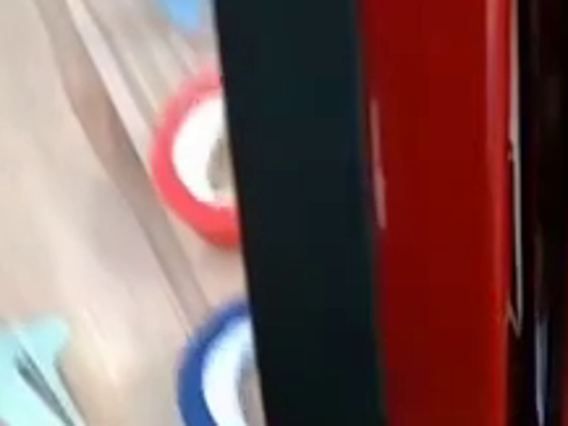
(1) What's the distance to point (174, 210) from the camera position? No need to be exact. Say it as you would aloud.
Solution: thirty-two centimetres
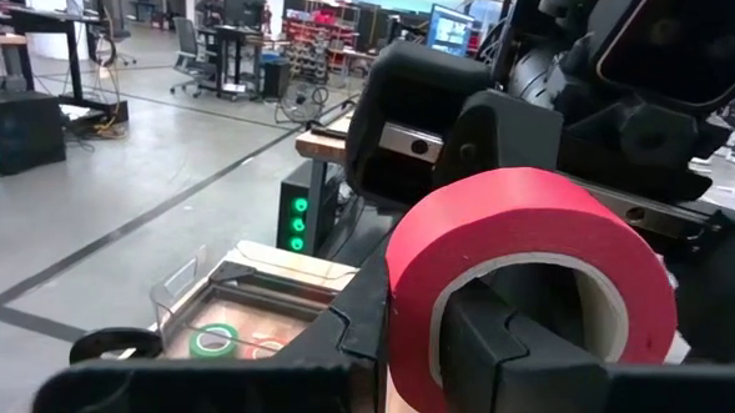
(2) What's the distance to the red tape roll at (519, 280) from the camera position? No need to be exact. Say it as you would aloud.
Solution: eleven centimetres
